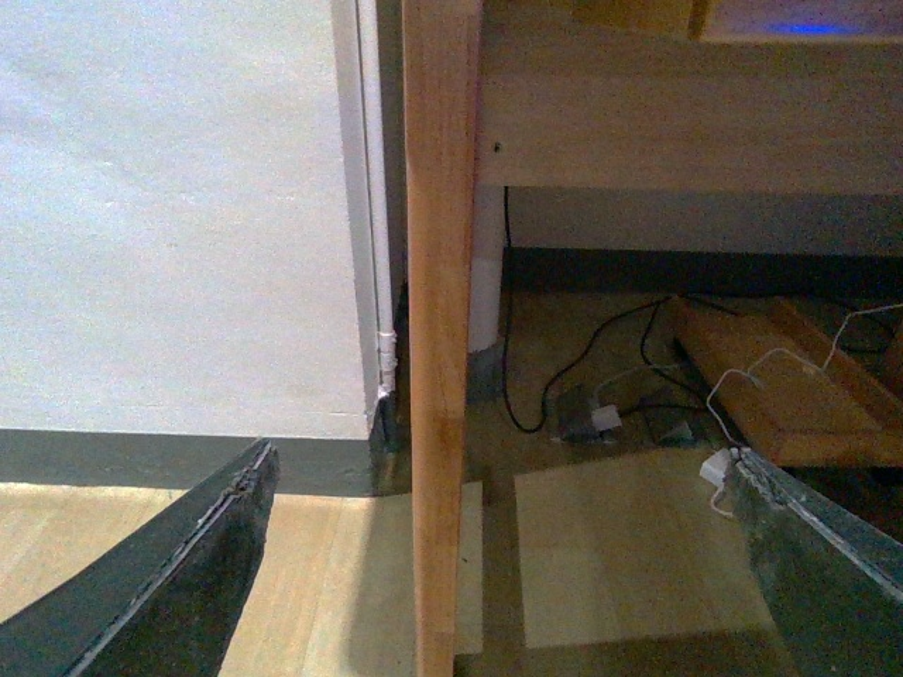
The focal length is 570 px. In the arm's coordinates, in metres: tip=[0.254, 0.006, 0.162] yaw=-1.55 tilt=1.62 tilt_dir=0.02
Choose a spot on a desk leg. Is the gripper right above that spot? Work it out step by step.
Desk leg: pixel (440, 27)
Spot straight below the gripper: below the picture
Offset right in the picture ~ -0.013 m
Offset up in the picture ~ 0.219 m
Picture right, in the arm's axes = (cos(yaw), sin(yaw)) = (cos(-1.55), sin(-1.55)) = (0.021, -1.000)
Picture up, in the arm's axes = (-sin(yaw), cos(yaw)) = (1.000, 0.021)
Move = offset right * picture right + offset up * picture up = -0.013 * (0.021, -1.000) + 0.219 * (1.000, 0.021) = (0.219, 0.018) m
Goal = tip + move = (0.254, 0.006) + (0.219, 0.018) = (0.473, 0.024) m
Distance to move = sqrt(0.219**2 + 0.018**2) = 0.220 m
Lined up (within 0.02 m)? 0.220 >= 0.02, so no
